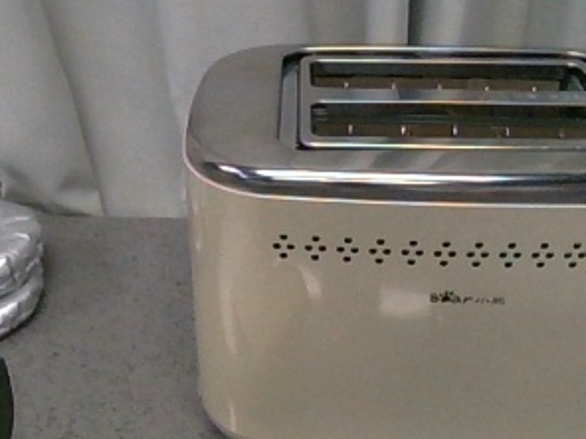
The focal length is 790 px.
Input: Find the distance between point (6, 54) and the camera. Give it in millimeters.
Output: 532 mm.
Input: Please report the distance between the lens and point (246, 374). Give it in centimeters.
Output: 37.7 cm.
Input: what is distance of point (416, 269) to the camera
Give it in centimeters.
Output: 33.4 cm.
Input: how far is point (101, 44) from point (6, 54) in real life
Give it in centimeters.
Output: 7.2 cm.
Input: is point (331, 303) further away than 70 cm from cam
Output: Nope.
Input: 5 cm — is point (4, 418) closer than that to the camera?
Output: Nope.
